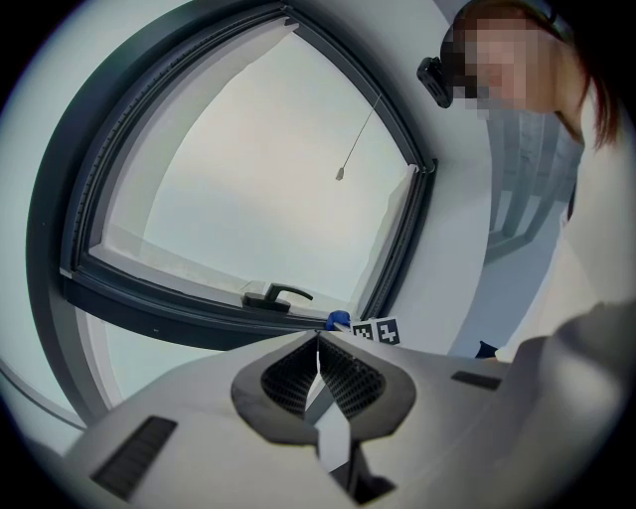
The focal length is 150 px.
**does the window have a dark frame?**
Yes, the window frame is dark grey or black.

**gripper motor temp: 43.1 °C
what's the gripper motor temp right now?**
43.1 °C

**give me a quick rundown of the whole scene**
It's a fisheye view past a gripper with dark ribbed fingers toward a big dark-framed window with a handle and a hanging cord. Someone with a blurred face and a light top is at the right, wearing a black device on their head. Small black-and-white square markers and a blue object sit just beyond the gripper.

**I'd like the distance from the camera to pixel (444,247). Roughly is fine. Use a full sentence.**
From the lens, pixel (444,247) is about 18 inches away.

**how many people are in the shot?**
There is one person, at the right side.

